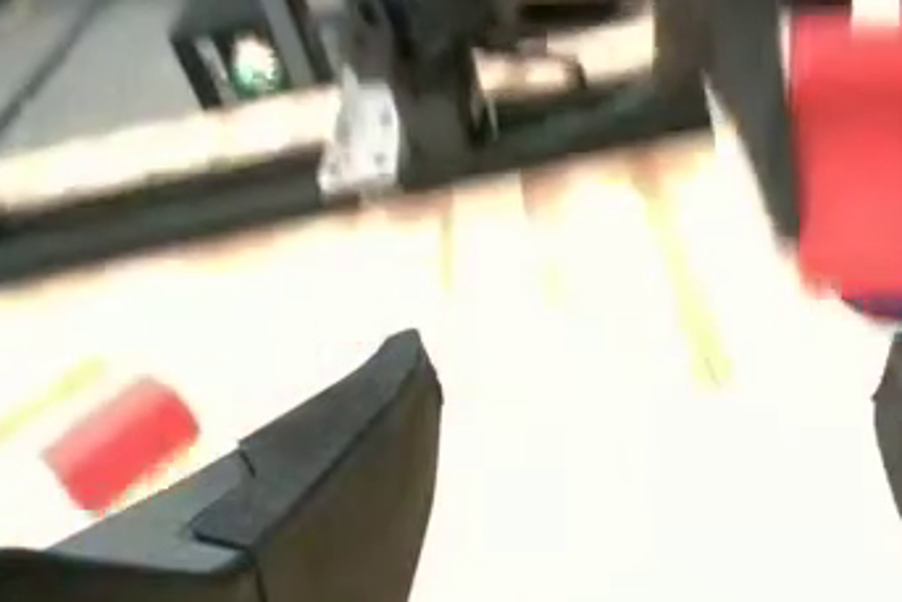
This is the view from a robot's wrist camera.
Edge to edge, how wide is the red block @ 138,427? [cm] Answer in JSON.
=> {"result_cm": 3.7}
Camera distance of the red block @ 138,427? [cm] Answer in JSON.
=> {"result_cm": 38.8}
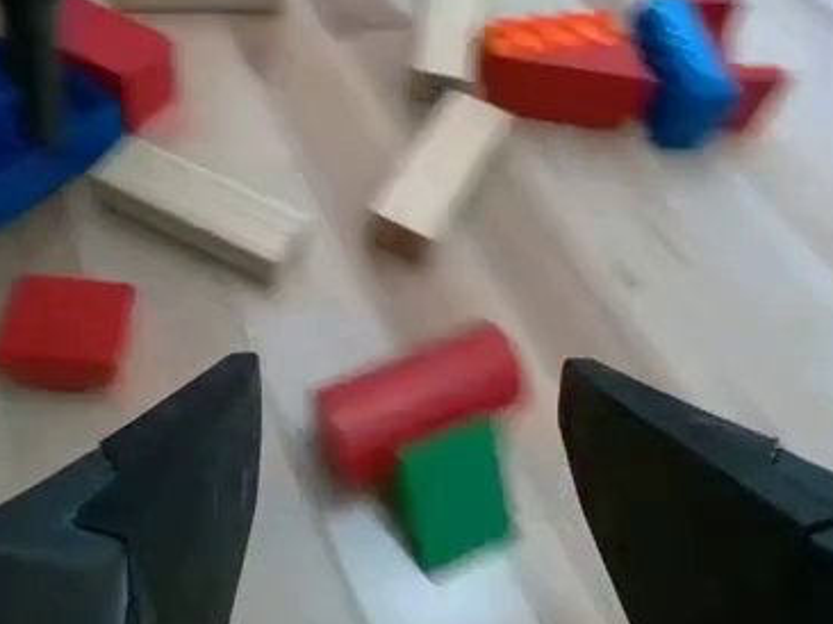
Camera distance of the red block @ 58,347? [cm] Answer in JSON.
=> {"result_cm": 21.6}
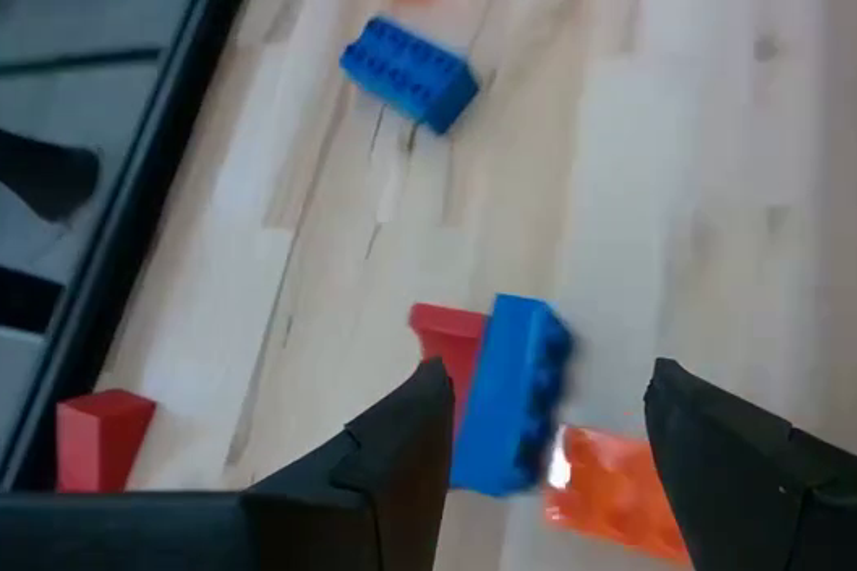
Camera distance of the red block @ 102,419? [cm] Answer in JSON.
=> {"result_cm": 23.4}
